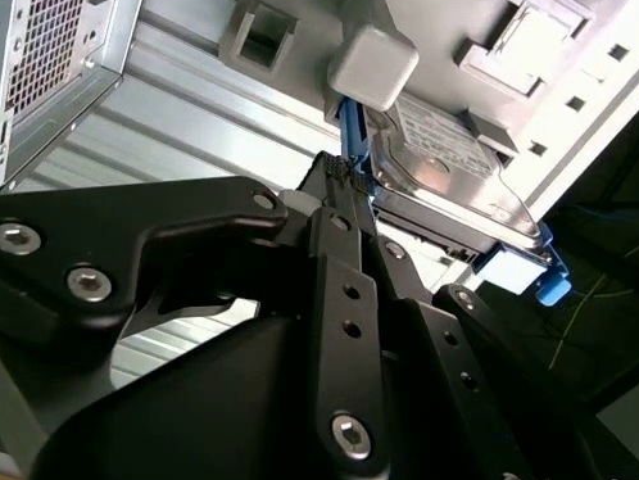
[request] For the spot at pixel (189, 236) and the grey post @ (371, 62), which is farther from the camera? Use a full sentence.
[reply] Given the spot at pixel (189, 236) and the grey post @ (371, 62), the farther one from the lens is the grey post @ (371, 62).
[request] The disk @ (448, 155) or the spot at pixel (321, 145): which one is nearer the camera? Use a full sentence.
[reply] In the depth comparison of the disk @ (448, 155) and the spot at pixel (321, 145), the closer one is the disk @ (448, 155).
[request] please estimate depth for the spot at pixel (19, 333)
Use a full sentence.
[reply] The spot at pixel (19, 333) lies at roughly 67 millimetres from the camera.
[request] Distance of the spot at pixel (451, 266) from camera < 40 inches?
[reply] yep
